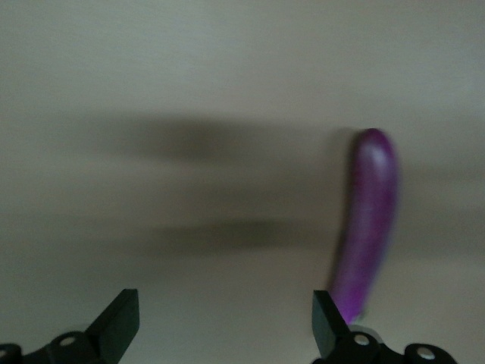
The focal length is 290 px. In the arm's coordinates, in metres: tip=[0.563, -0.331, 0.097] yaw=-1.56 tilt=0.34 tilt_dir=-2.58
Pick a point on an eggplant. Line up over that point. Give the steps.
Eggplant: pixel (372, 220)
Spot straight below the gripper: (211, 214)
Error right in the picture: about 0.141 m
Error up in the picture: about -0.010 m
Picture right, in the arm's axes = (cos(yaw), sin(yaw)) = (cos(-1.56), sin(-1.56)) = (0.011, -1.000)
Picture up, in the arm's axes = (-sin(yaw), cos(yaw)) = (1.000, 0.011)
Move = error right * picture right + error up * picture up = 0.141 * (0.011, -1.000) + (-0.010) * (1.000, 0.011) = (-0.008, -0.141) m
Target = tip + move = (0.563, -0.331) + (-0.008, -0.141) = (0.555, -0.472) m
Length of the move = sqrt((-0.008)^2 + (-0.141)^2) = 0.141 m
Lined up before moving (within 0.02 m)? 0.141 >= 0.02, so no
